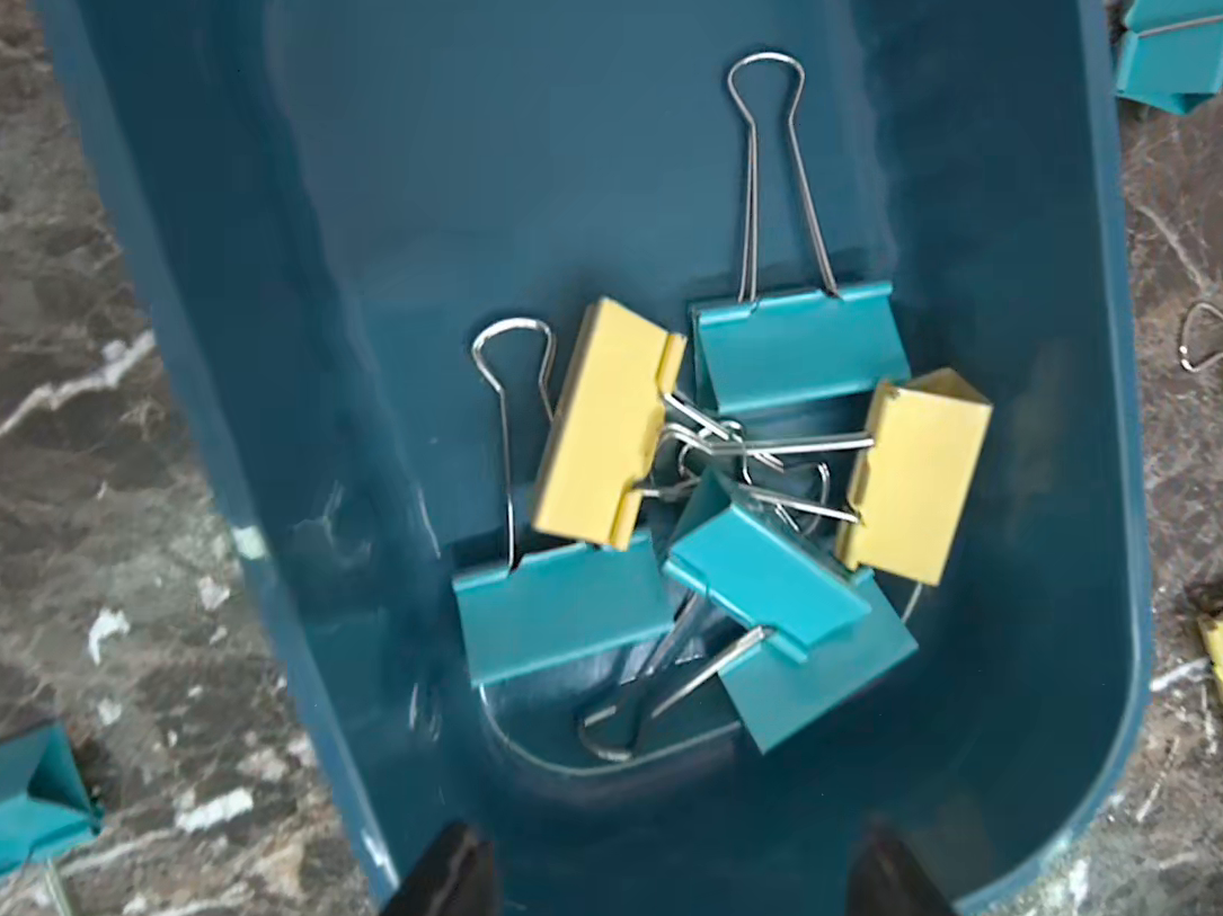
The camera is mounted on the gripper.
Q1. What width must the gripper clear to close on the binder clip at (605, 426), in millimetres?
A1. 26

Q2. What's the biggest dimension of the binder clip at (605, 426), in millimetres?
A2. 50

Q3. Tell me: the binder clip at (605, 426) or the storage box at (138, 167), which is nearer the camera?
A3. storage box

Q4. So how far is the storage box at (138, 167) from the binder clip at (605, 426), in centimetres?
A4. 9.5

